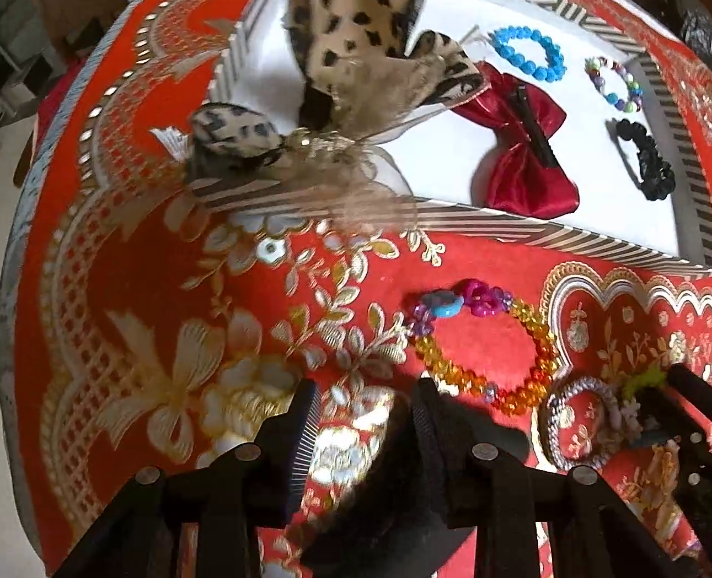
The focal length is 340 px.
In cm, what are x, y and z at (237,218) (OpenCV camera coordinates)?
(-5.5, -3.3, 14.8)

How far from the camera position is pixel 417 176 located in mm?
155

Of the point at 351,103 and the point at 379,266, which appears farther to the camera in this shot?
the point at 379,266

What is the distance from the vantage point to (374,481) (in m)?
0.129

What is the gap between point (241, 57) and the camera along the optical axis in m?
0.138

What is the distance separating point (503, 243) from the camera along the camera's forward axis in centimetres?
15.6

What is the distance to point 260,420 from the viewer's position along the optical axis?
0.440 feet

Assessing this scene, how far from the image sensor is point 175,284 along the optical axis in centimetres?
14.0

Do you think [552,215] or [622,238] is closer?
[552,215]

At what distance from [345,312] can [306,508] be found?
9.2 cm

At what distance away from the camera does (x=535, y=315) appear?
15.1 centimetres

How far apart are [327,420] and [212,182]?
106 millimetres

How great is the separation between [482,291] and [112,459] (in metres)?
0.203

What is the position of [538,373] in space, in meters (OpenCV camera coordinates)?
(0.090, 0.041, 0.146)

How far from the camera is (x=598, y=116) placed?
0.179 metres

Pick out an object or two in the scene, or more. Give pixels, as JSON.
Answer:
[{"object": "amber bead bracelet", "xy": [484, 350]}]
